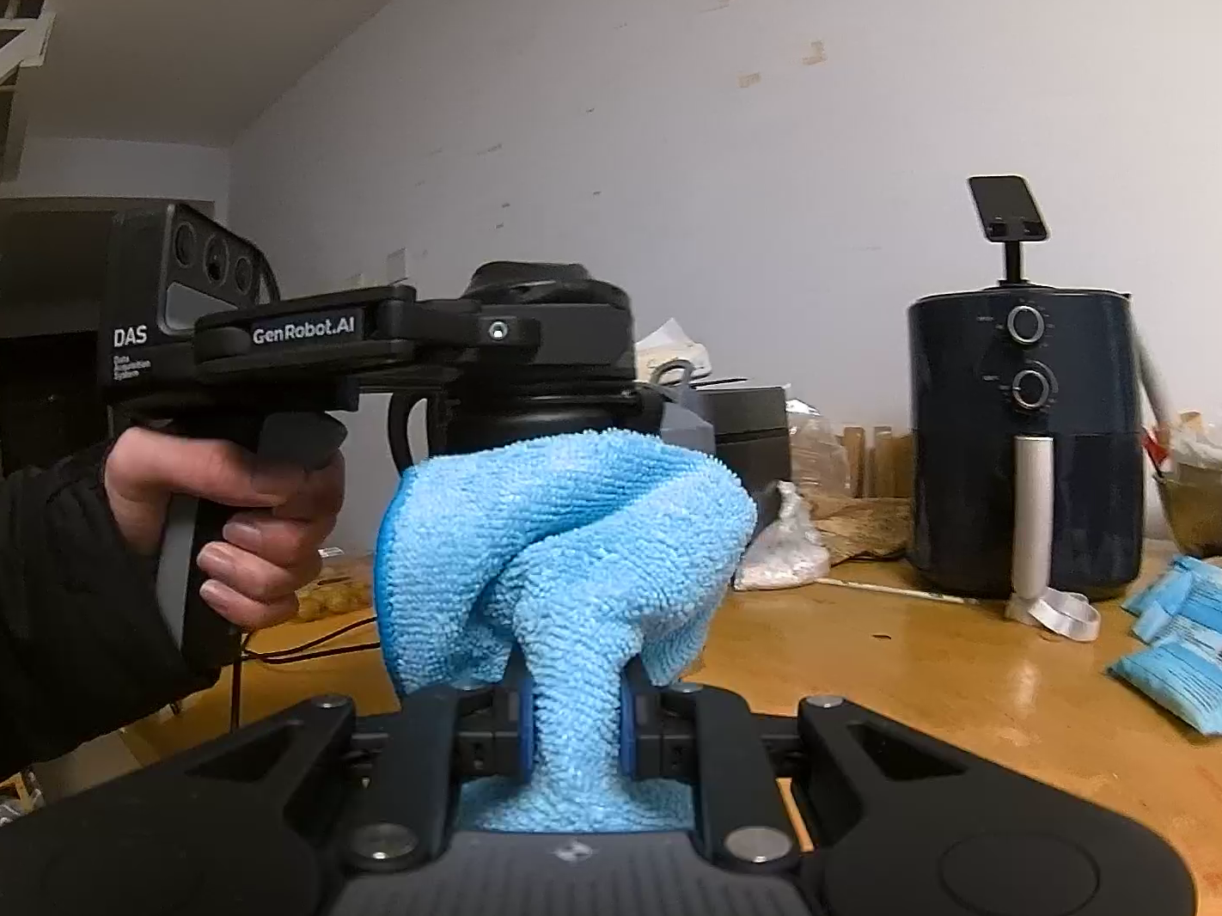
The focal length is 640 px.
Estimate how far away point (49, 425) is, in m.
3.024
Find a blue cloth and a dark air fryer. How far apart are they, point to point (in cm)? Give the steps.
Blue cloth: pixel (594, 548), depth ≈ 11.8 cm
Dark air fryer: pixel (1013, 358), depth ≈ 45.2 cm
Gap in the image plane ≈ 41.1 cm
Depth gap = 45.2 - 11.8 = 33.4 cm
Distance = sqrt(gap in the image plane^2 + depth gap^2) = sqrt(41.1^2 + 33.4^2) = 53.0 cm
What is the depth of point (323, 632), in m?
0.590
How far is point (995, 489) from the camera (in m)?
0.482
